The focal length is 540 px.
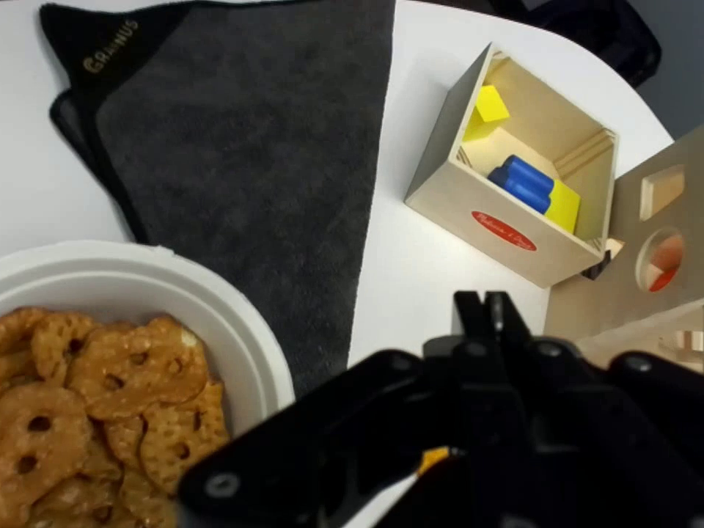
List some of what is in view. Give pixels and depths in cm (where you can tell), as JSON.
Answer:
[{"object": "bowl", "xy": [238, 341], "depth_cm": 25.2}, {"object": "chip", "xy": [433, 458]}]

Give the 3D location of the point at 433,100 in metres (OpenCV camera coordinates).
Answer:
(0.068, -0.134, 0.440)

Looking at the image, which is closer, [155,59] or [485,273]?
[155,59]

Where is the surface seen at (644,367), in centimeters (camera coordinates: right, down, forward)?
(6.4, 2.3, 11.5)

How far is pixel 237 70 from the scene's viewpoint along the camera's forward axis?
1.192ft

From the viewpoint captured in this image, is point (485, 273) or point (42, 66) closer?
point (42, 66)

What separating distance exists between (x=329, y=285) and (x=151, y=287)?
0.11 m

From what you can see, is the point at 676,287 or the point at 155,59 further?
the point at 155,59

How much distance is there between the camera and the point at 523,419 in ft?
0.31

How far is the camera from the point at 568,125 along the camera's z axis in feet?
1.42

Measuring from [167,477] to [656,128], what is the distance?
0.57m

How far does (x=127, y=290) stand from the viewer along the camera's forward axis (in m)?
0.25

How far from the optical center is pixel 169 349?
25.3cm

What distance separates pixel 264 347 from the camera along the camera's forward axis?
0.25m

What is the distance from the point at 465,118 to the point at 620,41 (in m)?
1.32

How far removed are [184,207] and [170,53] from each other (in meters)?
0.11

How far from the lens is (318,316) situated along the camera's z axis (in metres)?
0.31

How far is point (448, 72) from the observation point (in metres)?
0.46
